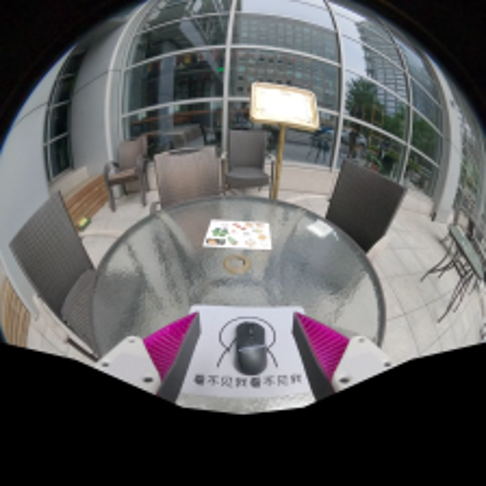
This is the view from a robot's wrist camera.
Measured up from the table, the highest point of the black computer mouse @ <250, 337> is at 4.6cm.
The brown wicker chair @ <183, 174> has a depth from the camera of 133.3cm.
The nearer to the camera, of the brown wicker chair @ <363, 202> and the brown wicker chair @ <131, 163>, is the brown wicker chair @ <363, 202>.
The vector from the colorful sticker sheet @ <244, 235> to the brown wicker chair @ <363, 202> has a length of 93.8cm.
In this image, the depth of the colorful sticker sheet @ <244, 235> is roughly 64.6cm.
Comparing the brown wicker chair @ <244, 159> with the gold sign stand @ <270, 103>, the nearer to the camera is the gold sign stand.
